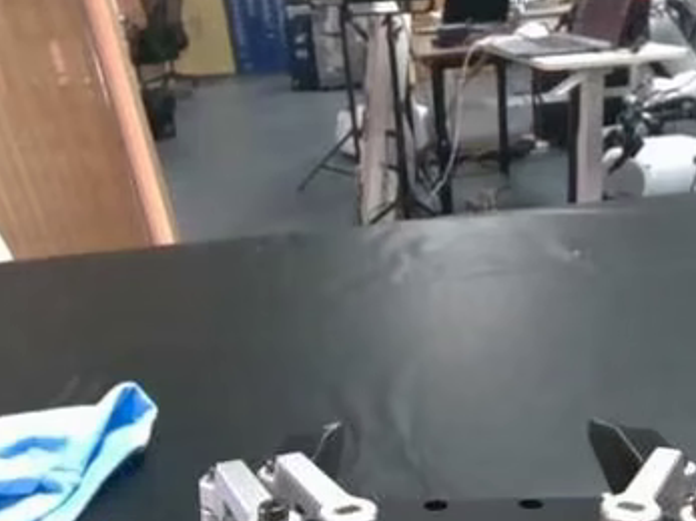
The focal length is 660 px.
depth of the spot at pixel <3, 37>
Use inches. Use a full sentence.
The spot at pixel <3, 37> is at a depth of 71.4 inches.

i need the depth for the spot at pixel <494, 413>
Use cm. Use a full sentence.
The camera sees the spot at pixel <494, 413> at a depth of 35.8 centimeters.

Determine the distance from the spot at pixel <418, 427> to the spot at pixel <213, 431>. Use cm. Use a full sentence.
Measured point to point, the spot at pixel <418, 427> and the spot at pixel <213, 431> are 11.7 centimeters apart.

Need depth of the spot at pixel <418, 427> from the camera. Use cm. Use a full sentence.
The estimated depth of the spot at pixel <418, 427> from the camera is 35.8 centimeters.

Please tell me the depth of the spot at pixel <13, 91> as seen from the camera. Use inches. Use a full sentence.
Along the camera's viewing axis, the spot at pixel <13, 91> is 73.0 inches out.

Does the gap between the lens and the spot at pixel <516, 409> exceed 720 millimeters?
No.

